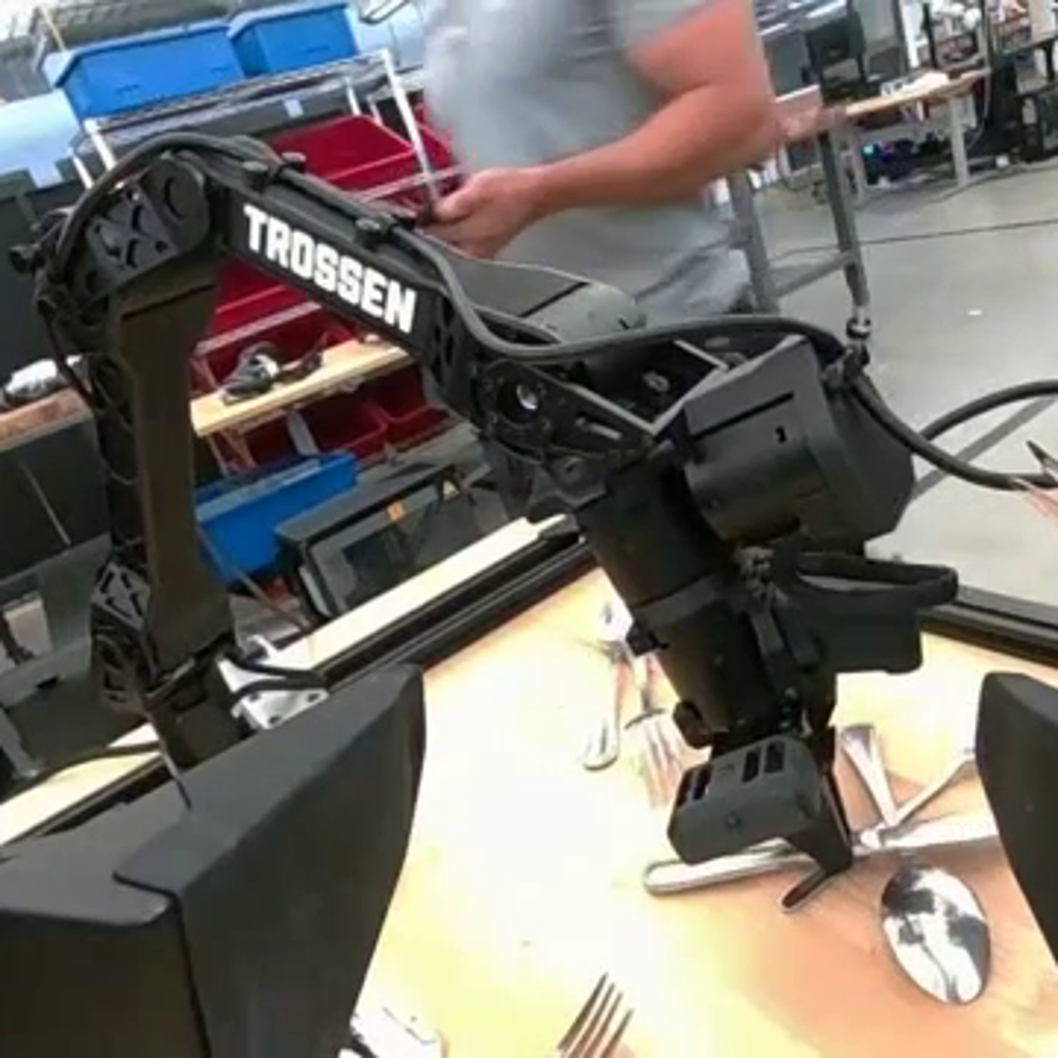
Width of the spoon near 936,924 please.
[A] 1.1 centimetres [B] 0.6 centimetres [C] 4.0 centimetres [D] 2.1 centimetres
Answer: [C]
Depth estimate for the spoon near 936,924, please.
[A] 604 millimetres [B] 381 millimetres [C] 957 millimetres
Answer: [B]
